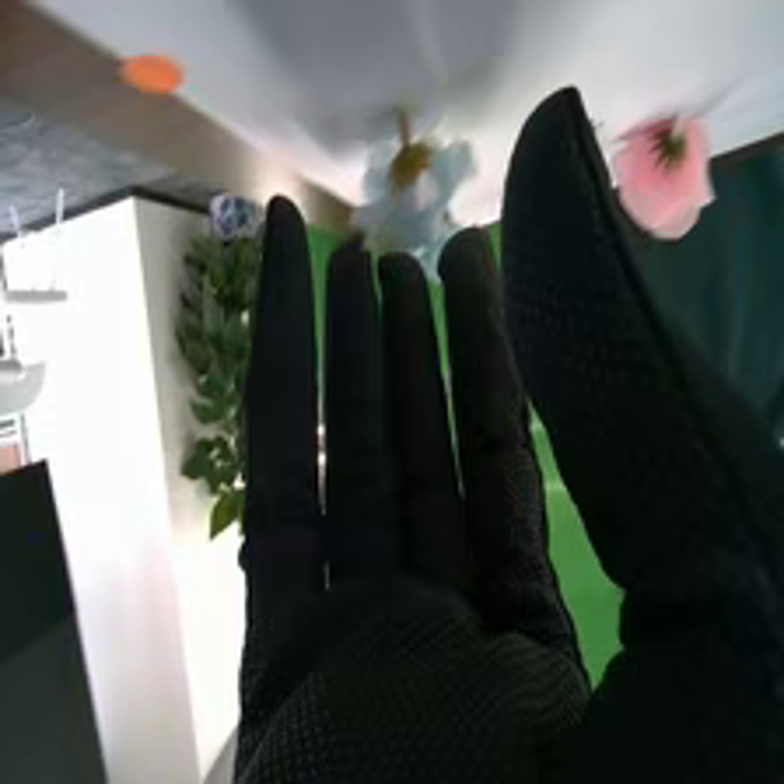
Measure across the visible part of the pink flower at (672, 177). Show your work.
Actual size ~ 4.5 cm
Opposite edges: (622, 182), (709, 175)
Apparent size = sqrt((709 - 622)**2 + (182 - 175)**2) = 87 px
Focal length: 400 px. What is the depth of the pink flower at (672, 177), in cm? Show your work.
Distance from the camera = focal length * actual size / apparent size = 400 * 4.5 / 87 = 20.7 cm
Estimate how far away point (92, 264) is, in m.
2.21
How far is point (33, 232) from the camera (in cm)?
223.3
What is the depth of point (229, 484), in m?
2.71
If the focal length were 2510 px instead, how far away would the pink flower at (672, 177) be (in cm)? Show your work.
Distance from the camera = focal length * actual size / apparent size = 2510 * 4.5 / 87 = 129.8 cm
